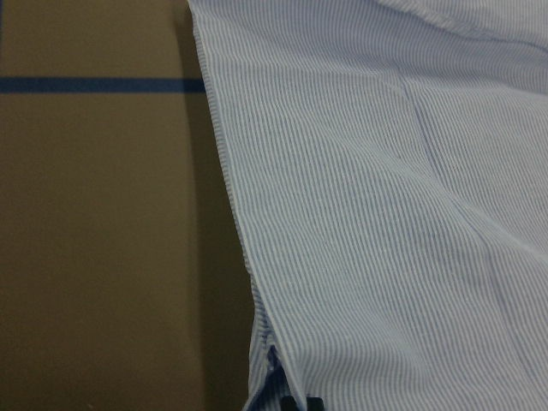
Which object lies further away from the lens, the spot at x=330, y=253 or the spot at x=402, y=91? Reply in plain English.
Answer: The spot at x=402, y=91 lies farther out.
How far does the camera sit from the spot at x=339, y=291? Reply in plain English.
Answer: Roughly 193 mm.
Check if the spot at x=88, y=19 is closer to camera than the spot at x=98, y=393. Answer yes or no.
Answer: no
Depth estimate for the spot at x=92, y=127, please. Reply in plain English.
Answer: Roughly 204 mm.
